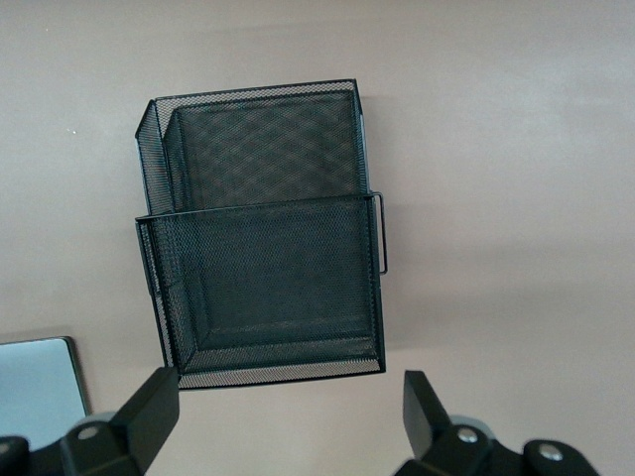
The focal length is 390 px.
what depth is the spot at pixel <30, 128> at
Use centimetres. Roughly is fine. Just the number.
53
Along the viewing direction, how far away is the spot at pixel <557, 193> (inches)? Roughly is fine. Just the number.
21
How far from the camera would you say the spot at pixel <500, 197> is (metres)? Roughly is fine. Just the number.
0.54
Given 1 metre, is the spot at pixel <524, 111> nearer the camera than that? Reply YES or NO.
YES
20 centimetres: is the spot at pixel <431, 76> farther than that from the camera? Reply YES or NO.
YES
